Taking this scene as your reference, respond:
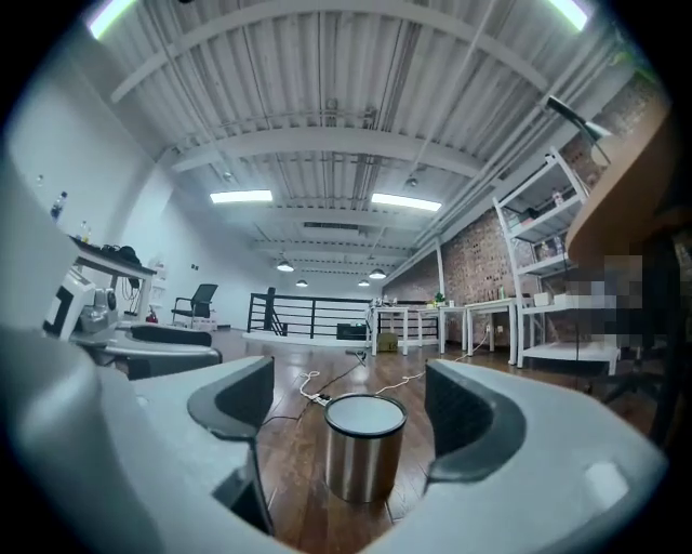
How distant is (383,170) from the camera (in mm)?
2495

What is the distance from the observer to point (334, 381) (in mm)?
1308

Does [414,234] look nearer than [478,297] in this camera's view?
No

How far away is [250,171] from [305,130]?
1420 mm

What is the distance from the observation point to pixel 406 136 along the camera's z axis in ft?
5.91

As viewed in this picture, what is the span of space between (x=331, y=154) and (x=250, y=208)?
2.46 meters

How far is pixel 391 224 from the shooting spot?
3.64m

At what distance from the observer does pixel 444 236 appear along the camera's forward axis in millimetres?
3639

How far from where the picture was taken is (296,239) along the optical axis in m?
5.17

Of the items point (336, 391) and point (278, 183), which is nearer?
point (336, 391)

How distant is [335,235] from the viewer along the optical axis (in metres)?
4.10

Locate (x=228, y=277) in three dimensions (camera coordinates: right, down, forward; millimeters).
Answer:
(-3398, -2, 4047)

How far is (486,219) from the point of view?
7.608ft

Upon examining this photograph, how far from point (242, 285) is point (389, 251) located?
5.01 meters

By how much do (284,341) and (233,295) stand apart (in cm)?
254.1

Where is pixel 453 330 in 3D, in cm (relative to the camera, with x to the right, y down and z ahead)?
(230.6, 115.9, 312.1)

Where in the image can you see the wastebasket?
[366, 446]

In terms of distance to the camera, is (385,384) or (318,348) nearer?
(385,384)
